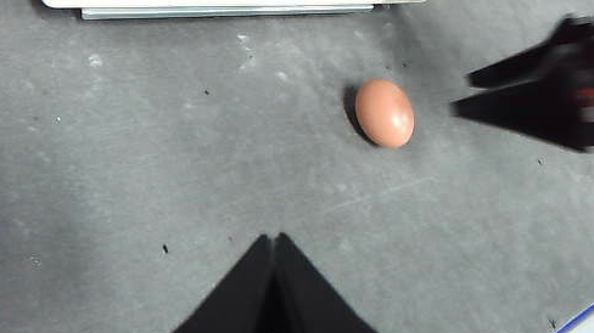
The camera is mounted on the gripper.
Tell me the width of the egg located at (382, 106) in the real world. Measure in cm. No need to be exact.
5 cm

